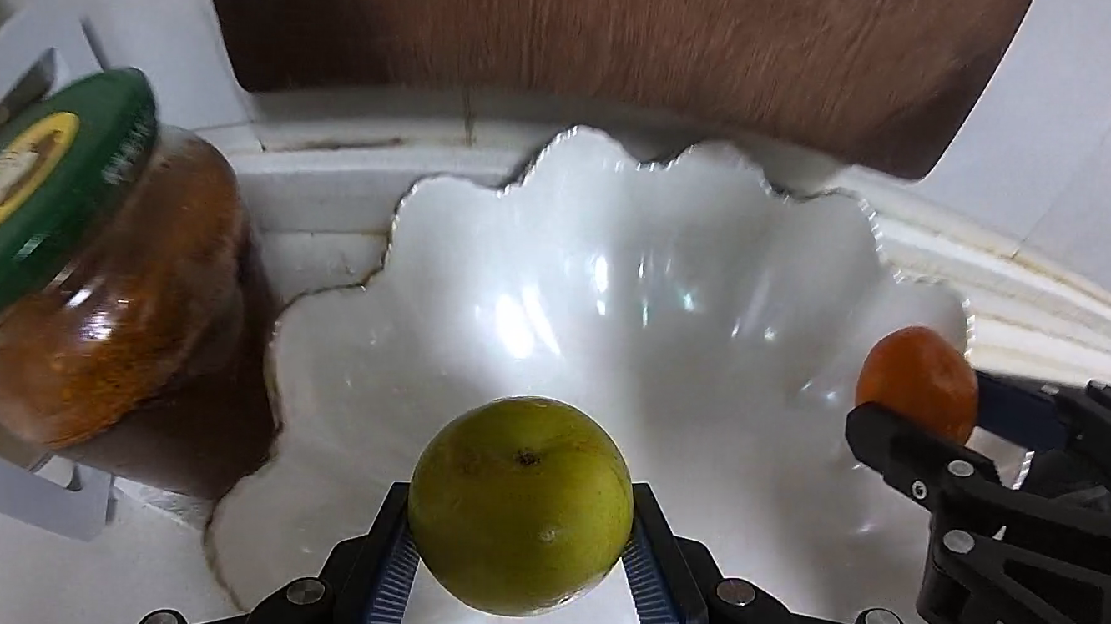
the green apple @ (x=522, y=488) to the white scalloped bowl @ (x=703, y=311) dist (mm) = 150
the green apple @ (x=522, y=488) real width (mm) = 44
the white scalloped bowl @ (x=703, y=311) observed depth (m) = 0.208
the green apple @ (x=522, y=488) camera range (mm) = 88
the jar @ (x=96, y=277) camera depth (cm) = 8.2
